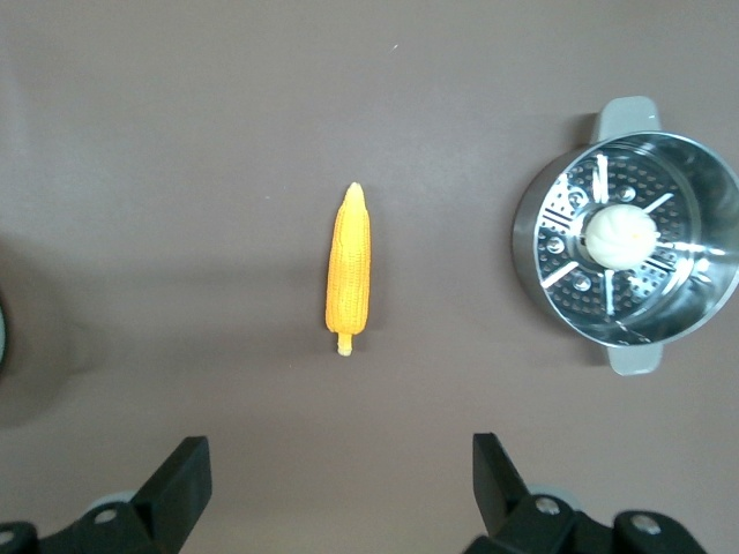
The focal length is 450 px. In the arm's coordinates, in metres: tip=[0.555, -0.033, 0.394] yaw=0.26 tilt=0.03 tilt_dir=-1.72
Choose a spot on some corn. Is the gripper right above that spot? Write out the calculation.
Corn: pixel (348, 291)
Going straight down, the gripper lands at: (363, 284)
Error right in the picture ≈ -0.019 m
Error up in the picture ≈ -0.007 m
Picture right, in the arm's axes = (cos(yaw), sin(yaw)) = (cos(0.26), sin(0.26)) = (0.966, 0.257)
Picture up, in the arm's axes = (-sin(yaw), cos(yaw)) = (-0.257, 0.966)
Move = error right * picture right + error up * picture up = -0.019 * (0.966, 0.257) + (-0.007) * (-0.257, 0.966) = (-0.017, -0.012) m
New position = tip + move = (0.555, -0.033) + (-0.017, -0.012) = (0.538, -0.045) m
Length of the move = sqrt((-0.017)^2 + (-0.012)^2) = 0.021 m
Lined up (within 0.02 m)? 0.021 >= 0.02, so no
